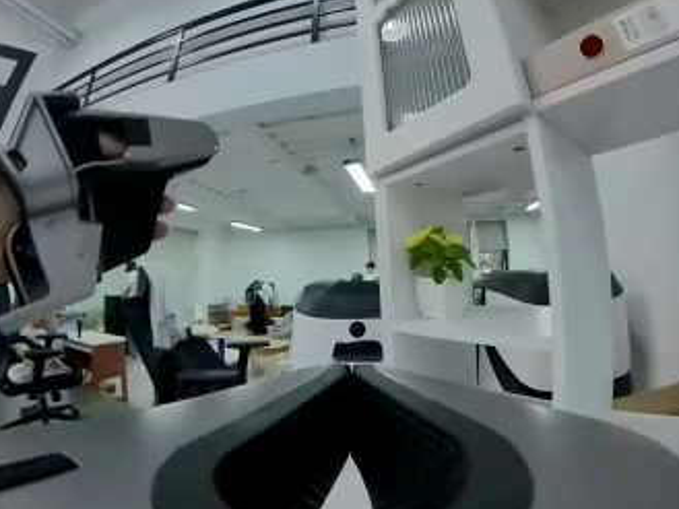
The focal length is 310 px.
(1) How far back from the lens is the yellow-flowered plant in millimetres?
Solution: ~487mm.
(2) Please check if the yellow-flowered plant's width goes beyond 150mm.
Solution: No.
(3) Can you measure the yellow-flowered plant seen at (436,250) to the door seen at (426,40) in millimetres?
Solution: ~333mm.
